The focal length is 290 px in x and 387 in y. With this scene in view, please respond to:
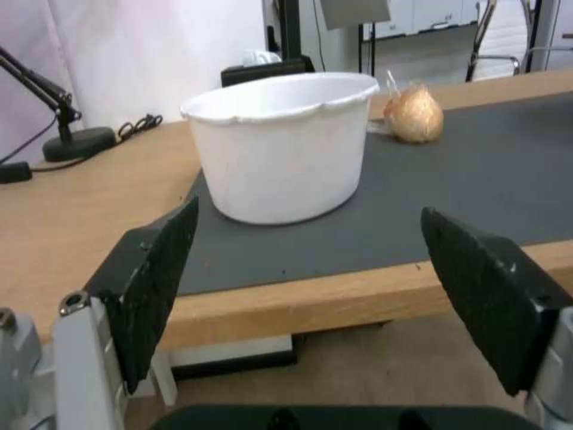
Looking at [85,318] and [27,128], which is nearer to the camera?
[85,318]

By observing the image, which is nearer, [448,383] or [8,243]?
[8,243]

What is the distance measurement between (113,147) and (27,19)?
341 millimetres

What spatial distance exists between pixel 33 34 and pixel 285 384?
1091 millimetres

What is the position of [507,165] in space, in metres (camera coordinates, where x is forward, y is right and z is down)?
(0.357, 0.277, -0.046)

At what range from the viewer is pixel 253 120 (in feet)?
0.80

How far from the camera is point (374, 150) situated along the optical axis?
442 mm

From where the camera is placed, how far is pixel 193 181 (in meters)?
0.44

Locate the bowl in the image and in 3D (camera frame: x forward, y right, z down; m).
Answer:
(280, 143), at (0.256, -0.004, -0.048)

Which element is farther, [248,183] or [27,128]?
[27,128]

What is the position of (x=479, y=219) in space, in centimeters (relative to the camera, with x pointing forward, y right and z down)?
(27.3, 18.4, 0.3)

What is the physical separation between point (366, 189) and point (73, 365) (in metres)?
0.32

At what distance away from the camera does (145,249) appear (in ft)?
0.30

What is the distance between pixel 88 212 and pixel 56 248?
0.07 meters

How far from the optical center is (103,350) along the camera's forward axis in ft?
0.22

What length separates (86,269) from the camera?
0.28m

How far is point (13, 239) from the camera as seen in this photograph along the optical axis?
0.36m

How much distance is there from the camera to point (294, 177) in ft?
0.90
